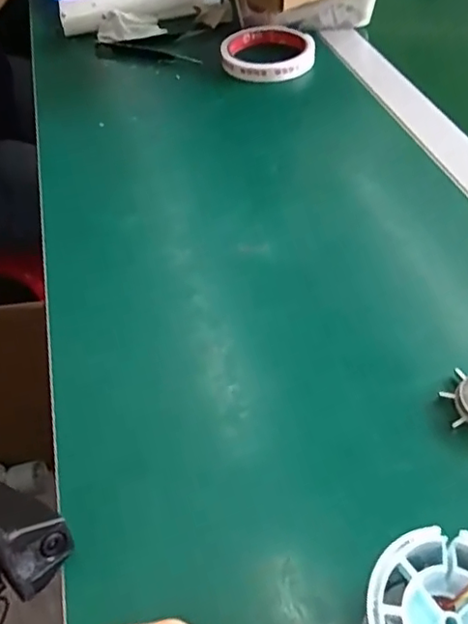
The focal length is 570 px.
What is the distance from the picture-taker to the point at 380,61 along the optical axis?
64.1cm

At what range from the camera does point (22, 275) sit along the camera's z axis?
0.97m

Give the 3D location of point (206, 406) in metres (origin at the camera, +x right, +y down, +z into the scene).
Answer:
(-0.014, 0.049, 0.300)

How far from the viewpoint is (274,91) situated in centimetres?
52.9

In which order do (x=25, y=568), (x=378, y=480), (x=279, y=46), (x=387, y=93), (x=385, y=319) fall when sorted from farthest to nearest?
(x=387, y=93) > (x=279, y=46) > (x=385, y=319) > (x=378, y=480) > (x=25, y=568)

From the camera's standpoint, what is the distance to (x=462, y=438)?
0.28m

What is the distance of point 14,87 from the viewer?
0.91 metres

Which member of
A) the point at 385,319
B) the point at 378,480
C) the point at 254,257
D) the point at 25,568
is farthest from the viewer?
the point at 254,257

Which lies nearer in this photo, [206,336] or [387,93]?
[206,336]

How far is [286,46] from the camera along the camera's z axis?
58.4 centimetres

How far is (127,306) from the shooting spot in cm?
36.2

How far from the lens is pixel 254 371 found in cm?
31.8

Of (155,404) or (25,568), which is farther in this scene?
(155,404)

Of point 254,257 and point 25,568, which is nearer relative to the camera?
point 25,568

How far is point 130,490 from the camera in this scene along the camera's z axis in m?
0.28

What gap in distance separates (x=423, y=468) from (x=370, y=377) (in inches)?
2.10

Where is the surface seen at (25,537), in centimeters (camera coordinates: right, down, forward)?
(-8.5, 9.2, 24.0)

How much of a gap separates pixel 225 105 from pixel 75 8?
0.841 feet

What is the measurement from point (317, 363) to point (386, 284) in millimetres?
73

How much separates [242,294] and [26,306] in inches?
19.44

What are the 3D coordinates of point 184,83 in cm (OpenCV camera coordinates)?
(-4.8, -22.0, 53.9)

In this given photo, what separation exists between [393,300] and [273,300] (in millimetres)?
72
